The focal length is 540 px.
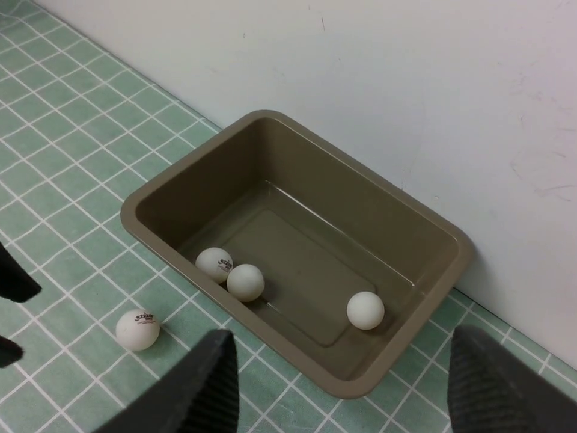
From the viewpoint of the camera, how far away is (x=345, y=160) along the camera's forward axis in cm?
60.5

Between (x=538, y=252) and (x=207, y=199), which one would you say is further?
(x=207, y=199)

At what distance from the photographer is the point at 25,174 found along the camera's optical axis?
682mm

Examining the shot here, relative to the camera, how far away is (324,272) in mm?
622

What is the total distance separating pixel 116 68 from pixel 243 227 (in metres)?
0.336

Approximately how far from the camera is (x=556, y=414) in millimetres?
77

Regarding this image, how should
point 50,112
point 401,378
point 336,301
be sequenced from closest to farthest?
point 401,378 < point 336,301 < point 50,112

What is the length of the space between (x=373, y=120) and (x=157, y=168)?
0.966 ft

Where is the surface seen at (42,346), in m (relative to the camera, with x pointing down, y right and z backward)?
(0.128, -0.240, -0.553)

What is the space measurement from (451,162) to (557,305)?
7.26 inches

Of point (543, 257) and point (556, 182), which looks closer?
point (556, 182)

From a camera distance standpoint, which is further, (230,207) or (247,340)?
(230,207)

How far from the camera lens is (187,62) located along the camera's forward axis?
719 millimetres

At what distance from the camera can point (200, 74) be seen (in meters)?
0.716

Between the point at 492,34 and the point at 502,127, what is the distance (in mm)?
81

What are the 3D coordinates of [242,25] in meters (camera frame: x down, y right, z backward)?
(-0.208, -0.049, -0.604)

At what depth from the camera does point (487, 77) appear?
1.440 ft

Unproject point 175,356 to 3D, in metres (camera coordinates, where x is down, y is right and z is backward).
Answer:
(0.140, -0.113, -0.555)

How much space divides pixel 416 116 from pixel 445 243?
139mm

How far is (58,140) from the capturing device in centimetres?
71.9

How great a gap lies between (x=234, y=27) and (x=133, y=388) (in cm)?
39.3

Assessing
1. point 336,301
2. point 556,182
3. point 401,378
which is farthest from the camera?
point 336,301

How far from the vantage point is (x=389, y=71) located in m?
0.504
